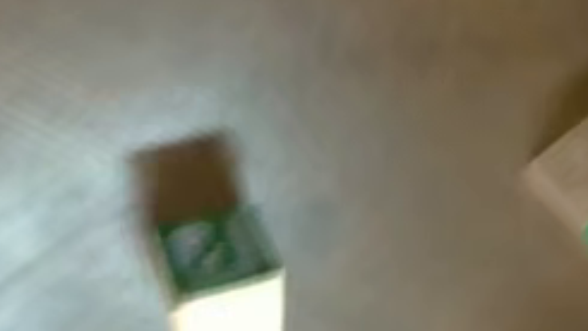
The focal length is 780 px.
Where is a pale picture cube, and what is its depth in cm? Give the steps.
Location: (222, 269)
Edges: (172, 300), (284, 273)
Size in the image = √((284 - 172)² + (300 - 273)²) = 115 px
Real size ≈ 3.1 cm
Distance from the camera = focal length · real size / size in the image = 780 · 3.1 / 115 = 21.0 cm
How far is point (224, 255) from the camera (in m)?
0.22
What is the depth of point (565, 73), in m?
0.24
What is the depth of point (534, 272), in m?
0.31
